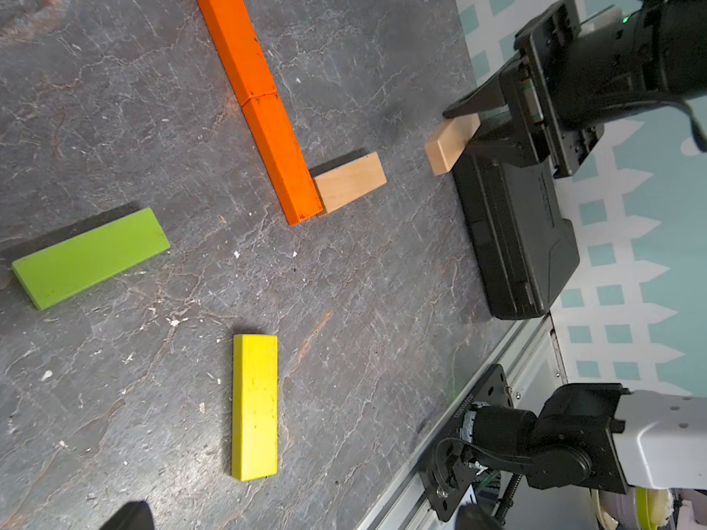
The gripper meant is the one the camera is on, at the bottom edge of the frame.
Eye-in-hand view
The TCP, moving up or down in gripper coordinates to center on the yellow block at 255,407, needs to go 82 millimetres down.
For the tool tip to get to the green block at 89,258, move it 111 millimetres left, 19 millimetres up and 130 millimetres forward.
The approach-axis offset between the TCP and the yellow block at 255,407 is 138 millimetres.
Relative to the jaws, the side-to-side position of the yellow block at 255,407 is 29 millimetres left.
